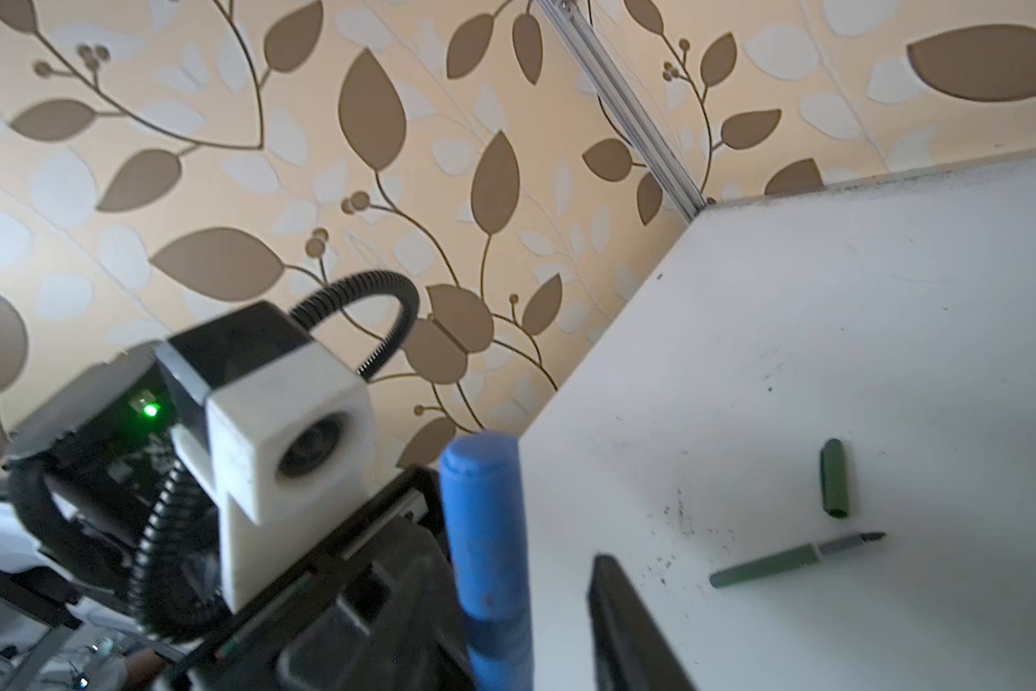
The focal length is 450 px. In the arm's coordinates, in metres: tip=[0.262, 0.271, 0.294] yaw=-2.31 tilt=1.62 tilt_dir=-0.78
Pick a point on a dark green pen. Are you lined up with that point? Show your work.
Dark green pen: pixel (789, 559)
Going straight down, the gripper lands: below the picture
Gap right in the picture: about 0.033 m
Gap up in the picture: about 0.167 m
Picture right, in the arm's axes = (cos(yaw), sin(yaw)) = (cos(-2.31), sin(-2.31)) = (-0.674, -0.739)
Picture up, in the arm's axes = (-sin(yaw), cos(yaw)) = (0.739, -0.674)
Move = gap right * picture right + gap up * picture up = 0.033 * (-0.674, -0.739) + 0.167 * (0.739, -0.674) = (0.101, -0.137) m
Goal = tip + move = (0.262, 0.271) + (0.101, -0.137) = (0.363, 0.134) m
Distance to move = sqrt(0.101^2 + (-0.137)^2) = 0.170 m
Lined up (within 0.02 m)? 0.170 >= 0.02, so no
